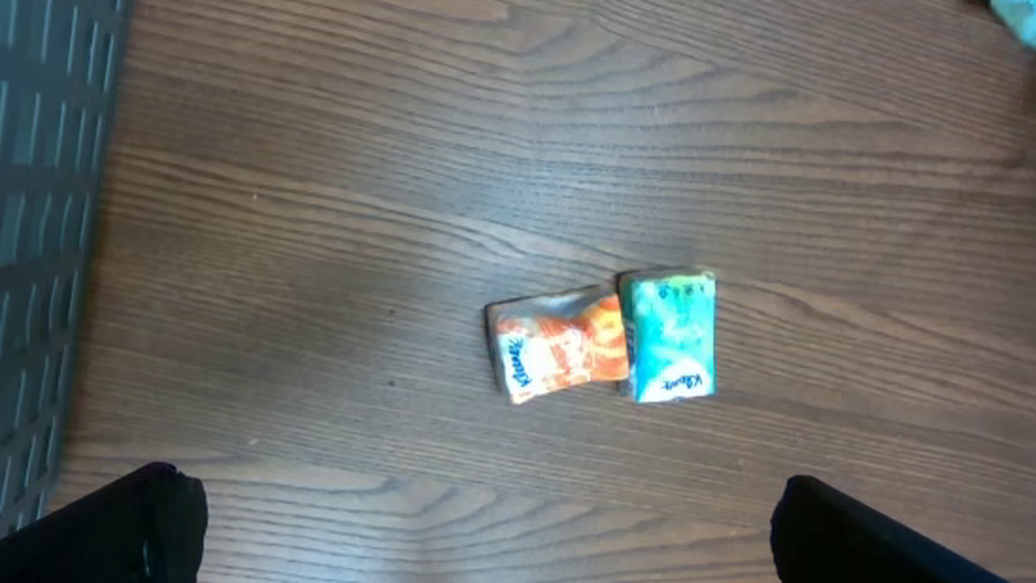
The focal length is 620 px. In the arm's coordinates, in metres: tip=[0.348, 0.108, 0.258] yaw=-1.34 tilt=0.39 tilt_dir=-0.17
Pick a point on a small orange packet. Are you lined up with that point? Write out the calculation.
Small orange packet: pixel (557, 336)
Going straight down, the gripper lands at: (409, 297)
Error right in the picture ~ 0.081 m
Error up in the picture ~ -0.020 m
Picture right, in the arm's axes = (cos(yaw), sin(yaw)) = (cos(-1.34), sin(-1.34)) = (0.229, -0.973)
Picture up, in the arm's axes = (-sin(yaw), cos(yaw)) = (0.973, 0.229)
Move = error right * picture right + error up * picture up = 0.081 * (0.229, -0.973) + (-0.020) * (0.973, 0.229) = (-0.001, -0.083) m
Goal = tip + move = (0.348, 0.108) + (-0.001, -0.083) = (0.347, 0.025) m
Distance to move = sqrt((-0.001)**2 + (-0.083)**2) = 0.083 m
Lined up (within 0.02 m)? 0.083 >= 0.02, so no
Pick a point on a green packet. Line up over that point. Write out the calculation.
Green packet: pixel (665, 293)
Going straight down, the gripper lands at: (409, 297)
Error right in the picture ~ 0.144 m
Error up in the picture ~ 0.004 m
Picture right, in the arm's axes = (cos(yaw), sin(yaw)) = (cos(-1.34), sin(-1.34)) = (0.229, -0.973)
Picture up, in the arm's axes = (-sin(yaw), cos(yaw)) = (0.973, 0.229)
Move = error right * picture right + error up * picture up = 0.144 * (0.229, -0.973) + 0.004 * (0.973, 0.229) = (0.037, -0.139) m
Goal = tip + move = (0.348, 0.108) + (0.037, -0.139) = (0.385, -0.031) m
Distance to move = sqrt(0.037**2 + (-0.139)**2) = 0.144 m
Lined up already (within 0.02 m)? 0.144 >= 0.02, so no
